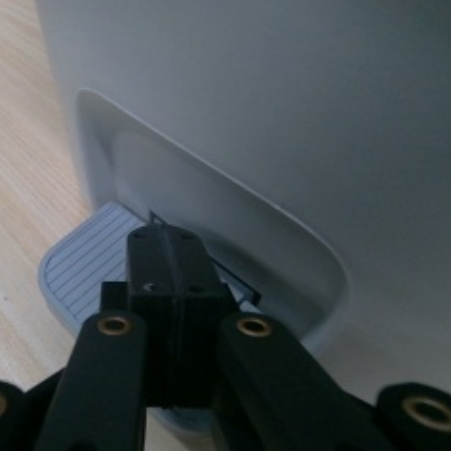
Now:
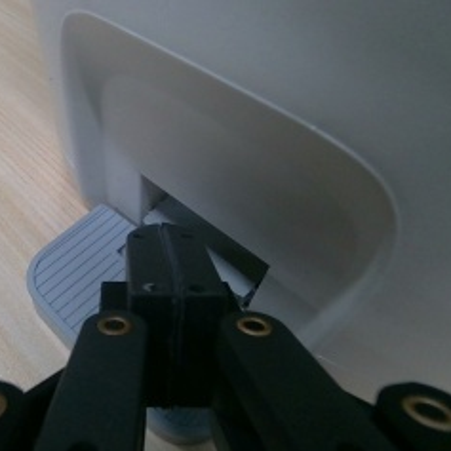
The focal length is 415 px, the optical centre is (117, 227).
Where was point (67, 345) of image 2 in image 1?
hidden
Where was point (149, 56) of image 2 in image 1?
[149, 131]
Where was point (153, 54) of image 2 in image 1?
[151, 131]
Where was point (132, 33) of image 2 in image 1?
[134, 115]
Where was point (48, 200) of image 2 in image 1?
[67, 225]
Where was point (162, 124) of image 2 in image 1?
[164, 174]
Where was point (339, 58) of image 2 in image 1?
[292, 161]
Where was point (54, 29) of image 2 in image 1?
[69, 95]
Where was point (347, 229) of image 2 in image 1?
[315, 278]
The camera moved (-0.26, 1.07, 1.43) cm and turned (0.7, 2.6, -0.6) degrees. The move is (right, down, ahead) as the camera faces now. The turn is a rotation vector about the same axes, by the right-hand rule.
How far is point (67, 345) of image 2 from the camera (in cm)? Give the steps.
In image 1: hidden, so can't triangulate
Estimated depth ≈ 11.3 cm
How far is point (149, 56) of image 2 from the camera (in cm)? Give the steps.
In image 1: (149, 131)
Lens distortion: small
Without the rotation = (149, 131) rotated by (-0.7, -2.6, 0.6) degrees = (131, 137)
Parallax in y = 137 − 56 = 81 px
Pixels from centre = 137 − 227 = -90 px
Depth = (focal length × move down − pixels from centre × move ahead) ÷ parallax = (415 × 1.07 − (-90) × 1.43) ÷ 81 = (444.05 − (-128.7)) ÷ 81 = 572.75 ÷ 81 = 7.1 cm
